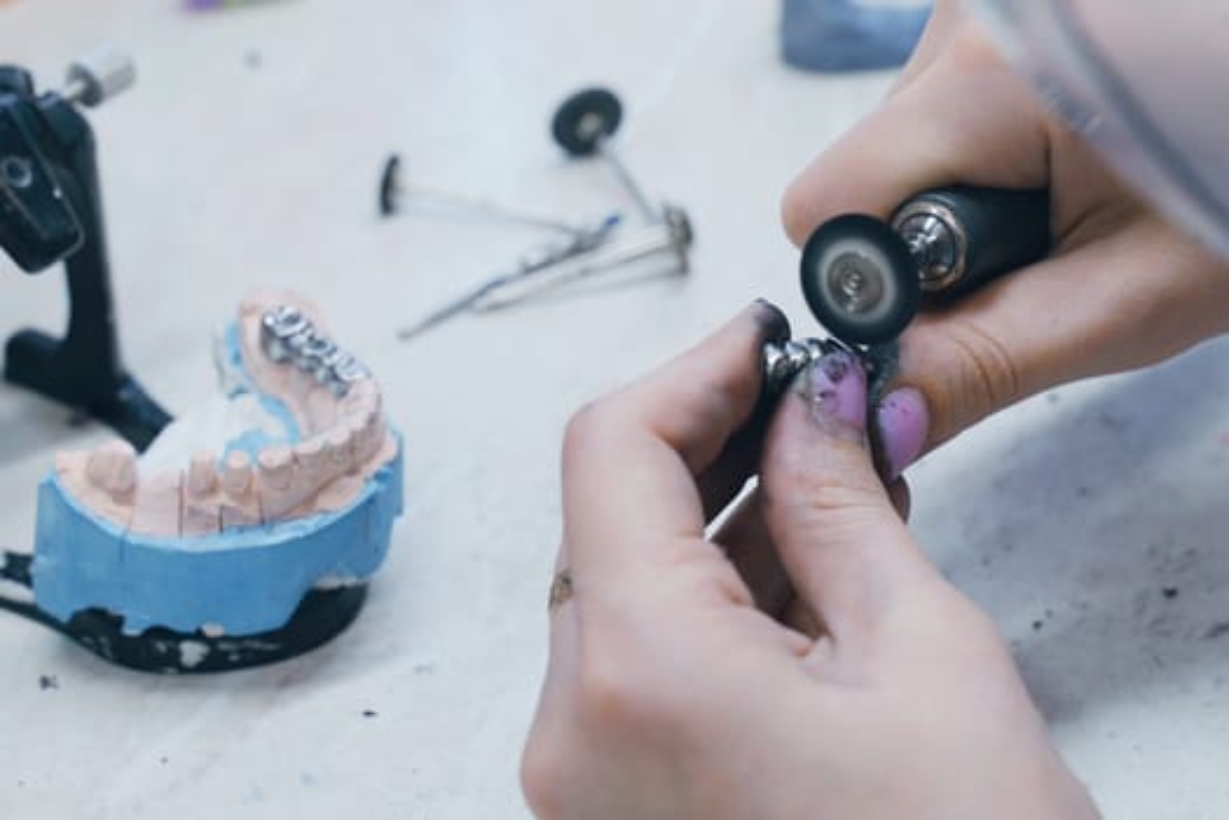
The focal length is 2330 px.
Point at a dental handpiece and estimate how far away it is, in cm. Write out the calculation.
Pixel: (918, 256)
Edge pixels: (806, 298), (1047, 209)
Apparent size = sqrt((1047 - 806)^2 + (298 - 209)^2) = 257 px
Real size ≈ 4.6 cm
Distance = focal length * real size / apparent size = 2330 * 4.6 / 257 = 41.7 cm
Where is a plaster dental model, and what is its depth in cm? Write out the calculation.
Pixel: (228, 500)
Edge pixels: (55, 617), (378, 387)
Apparent size = sqrt((378 - 55)^2 + (617 - 387)^2) = 397 px
Real size ≈ 7.5 cm
Distance = focal length * real size / apparent size = 2330 * 7.5 / 397 = 44.0 cm
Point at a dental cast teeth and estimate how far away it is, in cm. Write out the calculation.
Pixel: (270, 469)
Edge pixels: (106, 518), (373, 380)
Apparent size = sqrt((373 - 106)^2 + (518 - 380)^2) = 301 px
Real size ≈ 5.7 cm
Distance = focal length * real size / apparent size = 2330 * 5.7 / 301 = 44.1 cm
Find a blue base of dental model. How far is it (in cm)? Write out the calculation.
Pixel: (207, 565)
Edge pixels: (33, 579), (385, 547)
Apparent size = sqrt((385 - 33)^2 + (579 - 547)^2) = 353 px
Real size ≈ 6.7 cm
Distance = focal length * real size / apparent size = 2330 * 6.7 / 353 = 44.2 cm
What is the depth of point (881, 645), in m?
0.363
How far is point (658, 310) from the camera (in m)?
0.567
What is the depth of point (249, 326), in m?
0.488
